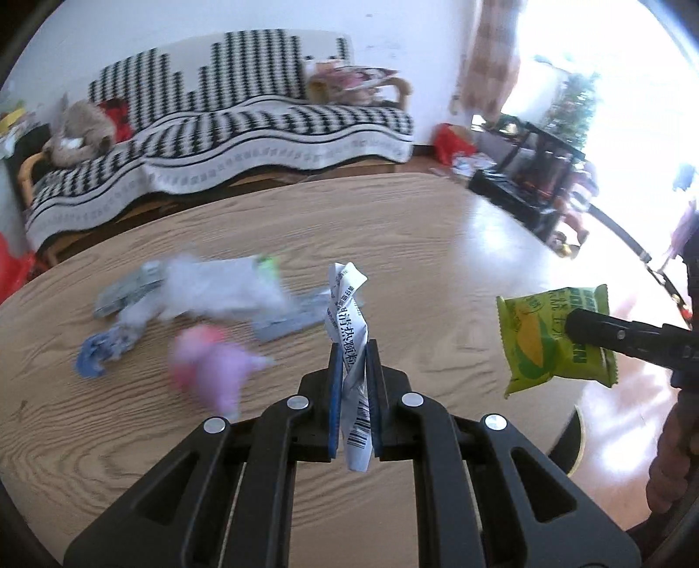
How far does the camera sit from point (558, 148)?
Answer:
Around 100.1 cm
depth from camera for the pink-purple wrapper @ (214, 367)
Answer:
Around 17.3 cm
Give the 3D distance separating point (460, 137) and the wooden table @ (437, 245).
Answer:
Around 208.1 cm
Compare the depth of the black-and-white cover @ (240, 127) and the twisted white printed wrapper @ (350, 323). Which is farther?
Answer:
The black-and-white cover
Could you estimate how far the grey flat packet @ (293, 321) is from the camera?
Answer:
Around 25.1 cm
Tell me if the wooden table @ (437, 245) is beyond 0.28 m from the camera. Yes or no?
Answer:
Yes
